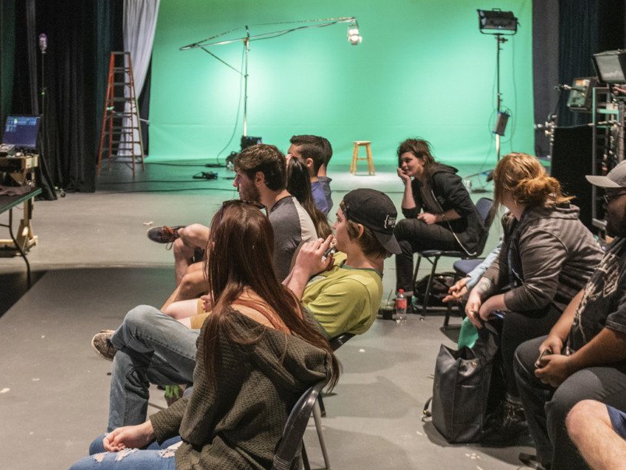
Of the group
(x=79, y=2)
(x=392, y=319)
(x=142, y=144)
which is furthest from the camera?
(x=142, y=144)

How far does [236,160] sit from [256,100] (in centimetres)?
1552

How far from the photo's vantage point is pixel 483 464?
3678mm

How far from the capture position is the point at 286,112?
63.8 feet

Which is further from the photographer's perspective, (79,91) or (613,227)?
(79,91)

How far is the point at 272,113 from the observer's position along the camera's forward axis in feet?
63.8

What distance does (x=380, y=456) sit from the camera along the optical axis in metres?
3.72

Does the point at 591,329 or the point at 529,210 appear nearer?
the point at 591,329

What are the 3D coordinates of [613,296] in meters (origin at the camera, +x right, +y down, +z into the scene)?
(0.88, 0.18, 2.92)

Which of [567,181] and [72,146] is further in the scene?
[72,146]

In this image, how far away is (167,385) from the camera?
3.18 meters

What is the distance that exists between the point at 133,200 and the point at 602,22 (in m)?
8.77

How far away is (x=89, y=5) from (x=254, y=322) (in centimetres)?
1208

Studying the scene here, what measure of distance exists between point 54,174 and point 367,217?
10.4m

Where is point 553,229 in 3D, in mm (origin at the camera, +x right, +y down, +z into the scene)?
(896, -19, 3727)

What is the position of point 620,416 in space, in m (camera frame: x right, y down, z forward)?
(0.72, 0.42, 2.31)

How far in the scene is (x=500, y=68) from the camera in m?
19.7

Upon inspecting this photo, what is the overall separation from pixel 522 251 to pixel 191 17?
16.5 m

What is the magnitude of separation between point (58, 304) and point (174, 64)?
13.6 metres

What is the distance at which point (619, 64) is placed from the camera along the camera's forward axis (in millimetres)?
9611

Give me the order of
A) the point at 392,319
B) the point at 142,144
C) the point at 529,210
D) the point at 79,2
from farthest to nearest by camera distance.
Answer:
the point at 142,144
the point at 79,2
the point at 392,319
the point at 529,210

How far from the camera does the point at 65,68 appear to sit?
13180 mm

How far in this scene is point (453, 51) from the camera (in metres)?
19.7
